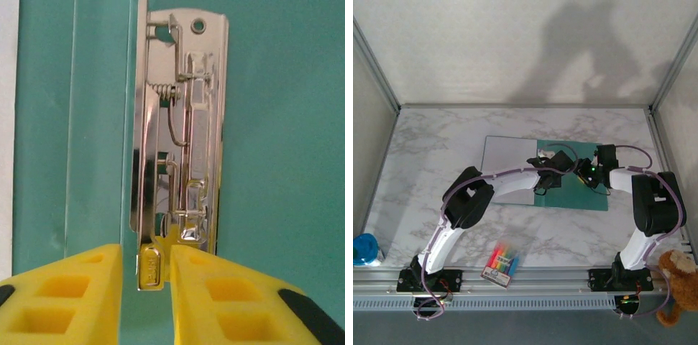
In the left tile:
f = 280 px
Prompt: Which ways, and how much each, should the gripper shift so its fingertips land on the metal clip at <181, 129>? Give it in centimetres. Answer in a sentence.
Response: The metal clip at <181, 129> is 1.2 cm to the right, 3.7 cm up and 2.4 cm forward.

